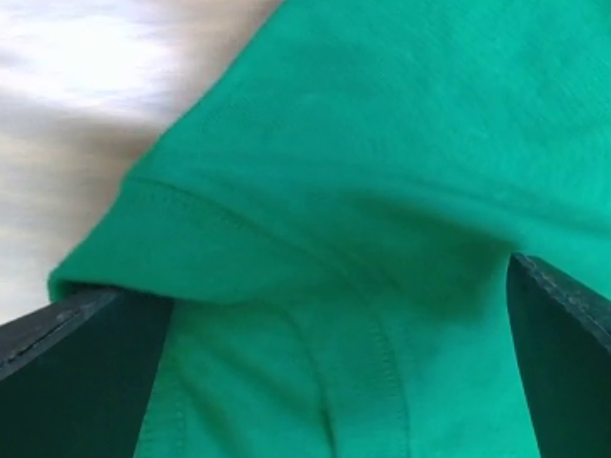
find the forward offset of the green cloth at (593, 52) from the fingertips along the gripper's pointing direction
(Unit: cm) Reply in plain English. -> Along the gripper's pointing direction, the green cloth at (593, 52) lies ahead of the fingertips by 3.2 cm.
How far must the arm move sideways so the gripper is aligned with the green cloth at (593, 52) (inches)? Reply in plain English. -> The lateral move that lines the hand up with the green cloth at (593, 52) is 2.2 in to the right.
